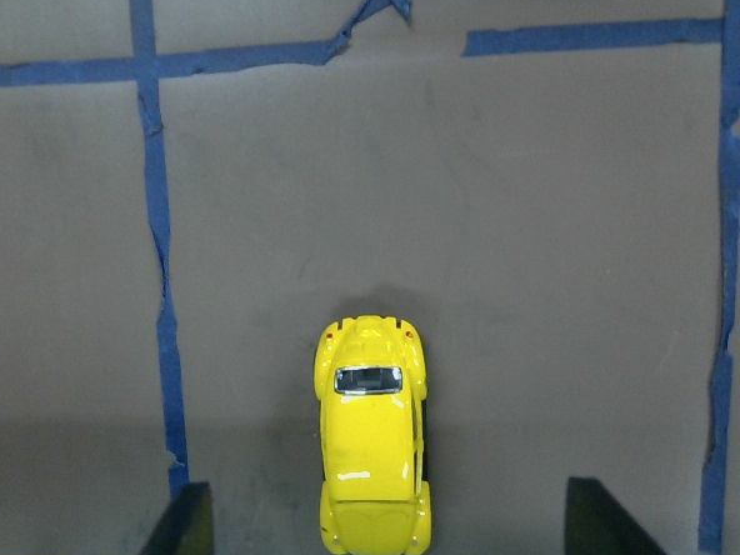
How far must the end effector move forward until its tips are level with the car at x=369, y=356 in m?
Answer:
Along where the gripper points, the separation between its tips and the car is 0.072 metres.
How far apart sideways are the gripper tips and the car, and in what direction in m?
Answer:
The TCP must translate sideways to align with the car, by 0.002 metres left.
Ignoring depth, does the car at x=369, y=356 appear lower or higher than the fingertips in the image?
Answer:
In the image, the car at x=369, y=356 appears higher than the fingertips.
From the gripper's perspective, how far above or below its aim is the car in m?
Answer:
In the end effector frame, the vertical misalignment between the approach axis and the car is 0.024 metres up.
